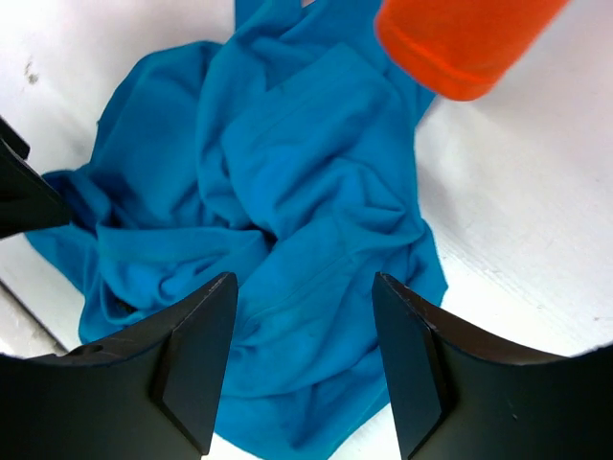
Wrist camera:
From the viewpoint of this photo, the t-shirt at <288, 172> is 8.6in away.
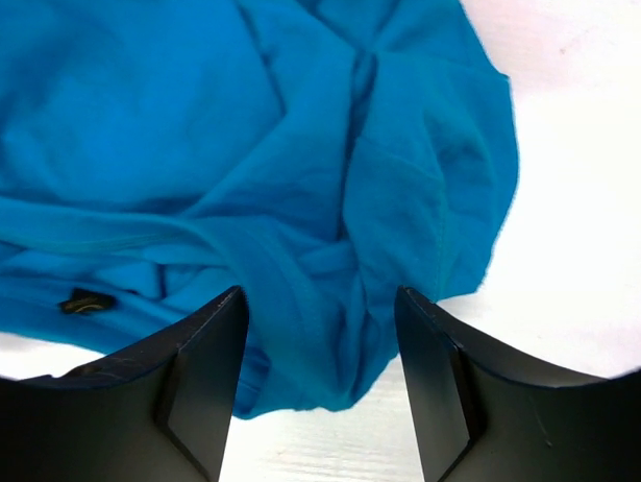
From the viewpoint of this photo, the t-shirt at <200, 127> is 6.1in away.
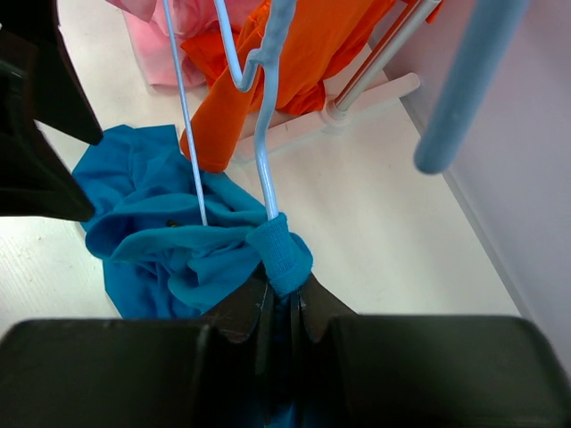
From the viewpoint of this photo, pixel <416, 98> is 25.1in away.
